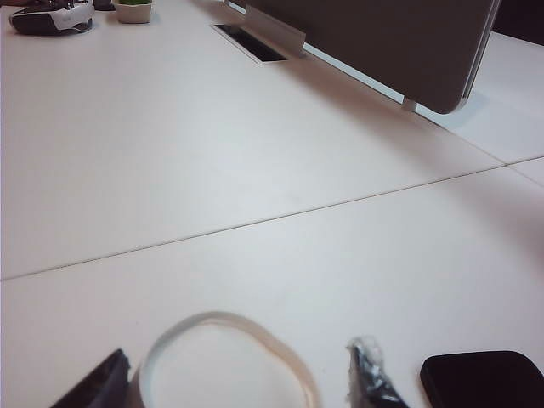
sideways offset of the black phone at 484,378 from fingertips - right: 14.2 cm
